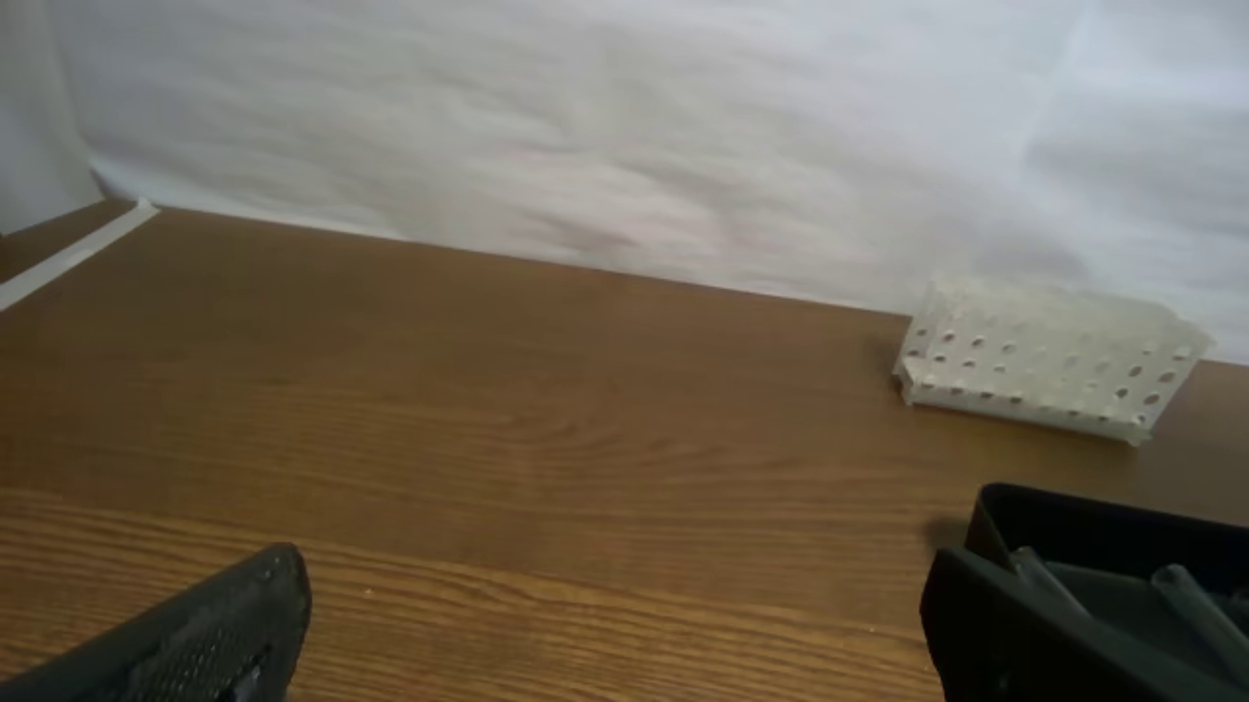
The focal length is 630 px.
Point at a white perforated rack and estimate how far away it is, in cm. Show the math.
Position in the image: (1050, 357)
Endpoints: (907, 330), (1184, 381)
Span in pixels = √((1184 - 907)² + (381 - 330)²) = 282 px
Physical span ≈ 19.0 cm
Depth = focal length · physical span / span in pixels = 630 · 19.0 / 282 = 42.4 cm
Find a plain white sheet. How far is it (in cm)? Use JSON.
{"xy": [816, 149], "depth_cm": 56.6}
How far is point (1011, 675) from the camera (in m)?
0.07
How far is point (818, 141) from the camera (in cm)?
56.3
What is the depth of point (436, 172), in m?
0.61
